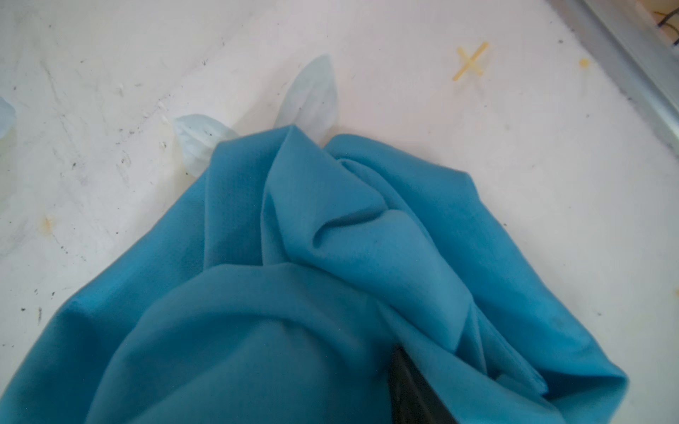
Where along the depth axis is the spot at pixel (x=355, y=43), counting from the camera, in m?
0.133 m
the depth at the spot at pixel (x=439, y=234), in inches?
4.1 in
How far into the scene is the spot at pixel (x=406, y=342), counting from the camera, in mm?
75 mm
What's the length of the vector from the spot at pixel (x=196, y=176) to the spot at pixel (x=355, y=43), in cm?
11.9 cm
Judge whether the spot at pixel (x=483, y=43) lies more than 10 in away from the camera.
no
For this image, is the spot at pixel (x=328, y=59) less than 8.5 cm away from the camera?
no
